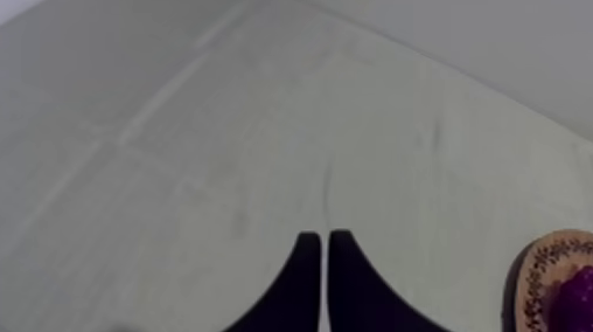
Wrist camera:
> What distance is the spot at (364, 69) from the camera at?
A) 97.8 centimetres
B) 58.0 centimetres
B)
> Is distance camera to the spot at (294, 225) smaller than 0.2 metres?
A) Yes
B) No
B)
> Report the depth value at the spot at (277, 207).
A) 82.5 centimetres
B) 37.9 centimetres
B)
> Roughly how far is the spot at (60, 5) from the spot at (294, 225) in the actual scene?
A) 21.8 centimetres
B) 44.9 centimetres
B)
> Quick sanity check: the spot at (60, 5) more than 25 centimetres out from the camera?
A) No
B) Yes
B)
